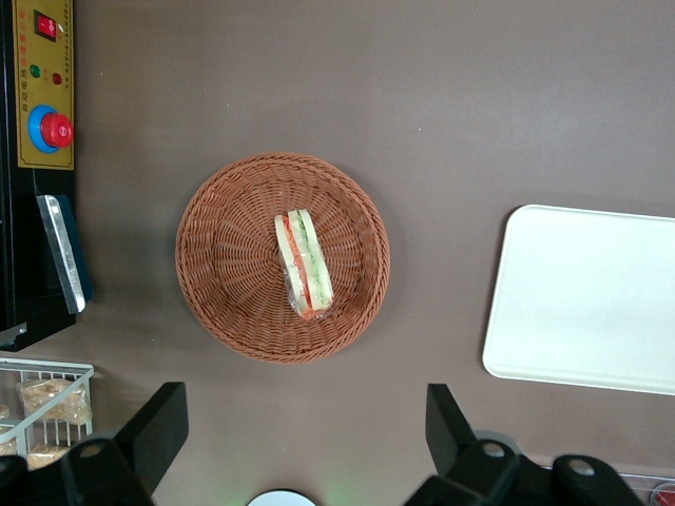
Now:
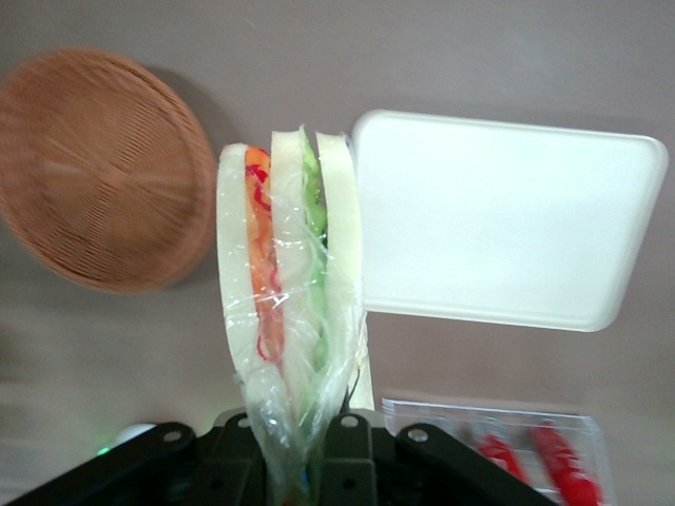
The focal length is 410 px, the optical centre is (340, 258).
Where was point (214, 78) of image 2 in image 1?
[381, 172]
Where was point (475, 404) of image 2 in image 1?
hidden
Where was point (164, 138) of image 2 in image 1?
[333, 223]
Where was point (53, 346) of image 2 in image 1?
[192, 411]
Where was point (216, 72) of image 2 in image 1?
[384, 167]
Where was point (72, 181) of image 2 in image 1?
[241, 259]
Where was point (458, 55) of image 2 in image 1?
[595, 157]
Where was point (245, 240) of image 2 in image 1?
out of view
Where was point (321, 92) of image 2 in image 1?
[474, 185]
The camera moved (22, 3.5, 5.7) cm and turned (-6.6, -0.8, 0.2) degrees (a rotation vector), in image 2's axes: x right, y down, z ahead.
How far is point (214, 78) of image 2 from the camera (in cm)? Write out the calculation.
In image 1: (381, 172)
Lens distortion: small
Corrected for the turn = (381, 172) rotated by (6.6, 0.8, -0.2) degrees = (388, 121)
Disparity in x = 388 − 214 = 174 px
Pixels from centre = 388 − 340 = 48 px
Depth = (focal length × move right − pixels from centre × move ahead) / disparity = (410 × 22 − 48 × 5.7) / 174 = (9020 − 273.6) / 174 = 8746.4 / 174 = 50.3 cm
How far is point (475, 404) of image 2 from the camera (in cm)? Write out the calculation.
In image 1: hidden, so can't triangulate
Depth by eye ≈ 63.2 cm
